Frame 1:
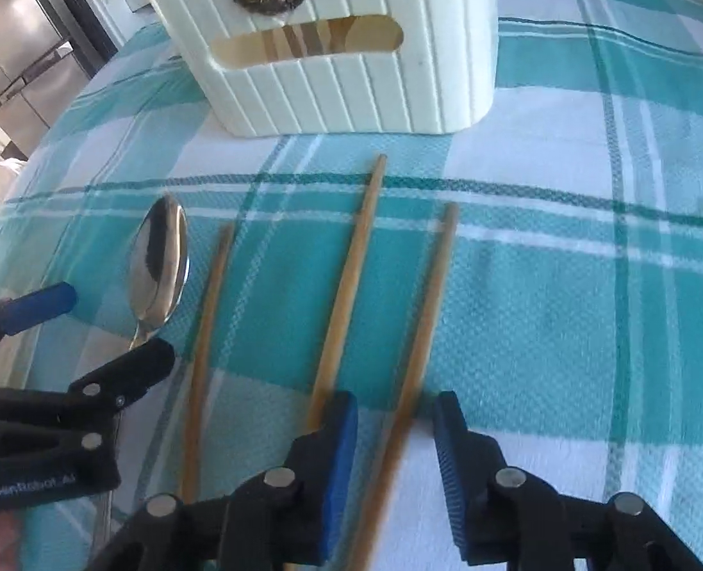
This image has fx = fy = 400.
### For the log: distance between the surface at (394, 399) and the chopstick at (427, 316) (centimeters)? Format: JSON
{"result_cm": 3.1}

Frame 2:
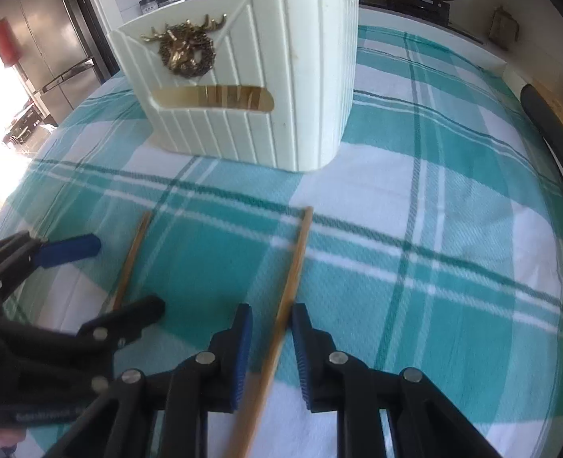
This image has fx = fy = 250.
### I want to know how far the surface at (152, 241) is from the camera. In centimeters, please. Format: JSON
{"result_cm": 15.1}

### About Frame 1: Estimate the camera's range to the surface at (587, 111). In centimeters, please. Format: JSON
{"result_cm": 16.0}

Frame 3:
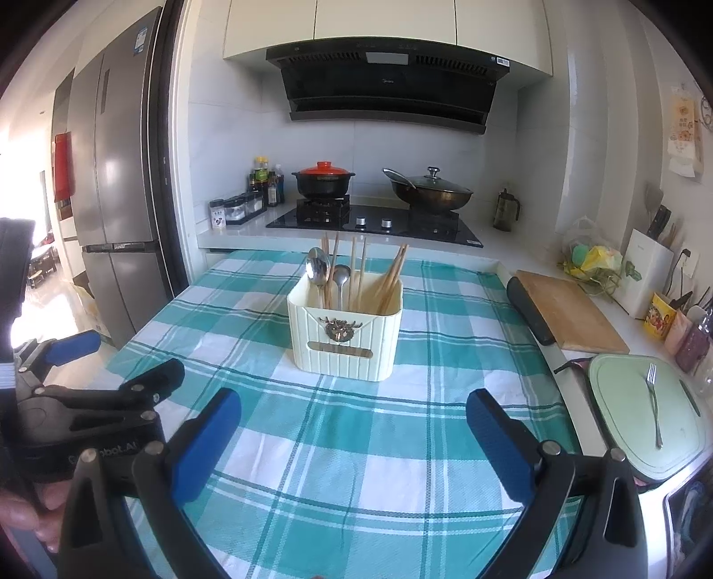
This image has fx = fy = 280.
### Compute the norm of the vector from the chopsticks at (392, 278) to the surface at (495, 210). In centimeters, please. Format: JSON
{"result_cm": 105.6}

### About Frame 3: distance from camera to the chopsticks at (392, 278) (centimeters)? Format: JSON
{"result_cm": 44.5}

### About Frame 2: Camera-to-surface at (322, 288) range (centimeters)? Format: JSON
{"result_cm": 12.8}

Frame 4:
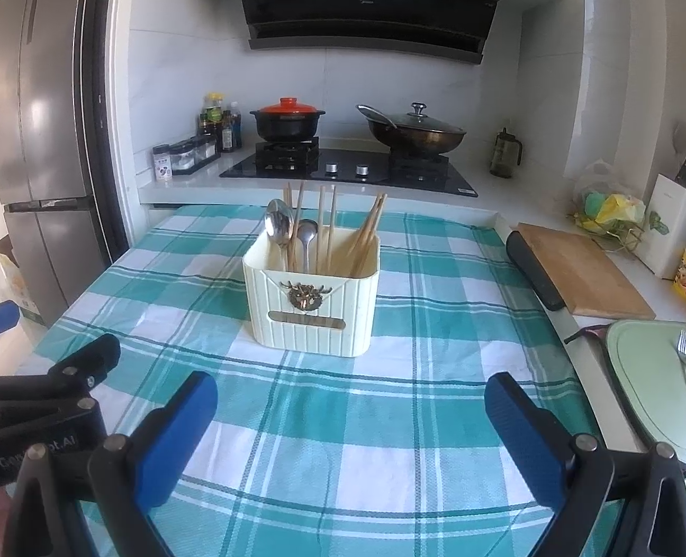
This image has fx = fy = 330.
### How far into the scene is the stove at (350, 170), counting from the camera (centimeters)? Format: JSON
{"result_cm": 95.4}

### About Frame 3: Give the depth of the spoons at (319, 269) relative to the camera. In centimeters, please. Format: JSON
{"result_cm": 44.6}

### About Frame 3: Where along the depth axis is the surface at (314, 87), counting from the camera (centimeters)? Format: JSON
{"result_cm": 87.1}

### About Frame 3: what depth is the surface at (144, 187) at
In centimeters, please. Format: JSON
{"result_cm": 71.6}

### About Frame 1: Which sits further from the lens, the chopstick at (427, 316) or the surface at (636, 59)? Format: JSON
{"result": "surface at (636, 59)"}

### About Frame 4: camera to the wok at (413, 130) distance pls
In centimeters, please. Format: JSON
{"result_cm": 83.7}

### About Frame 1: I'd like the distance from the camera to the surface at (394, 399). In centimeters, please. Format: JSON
{"result_cm": 12.7}

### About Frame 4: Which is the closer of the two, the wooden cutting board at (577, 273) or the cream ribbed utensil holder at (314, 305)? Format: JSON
{"result": "cream ribbed utensil holder"}

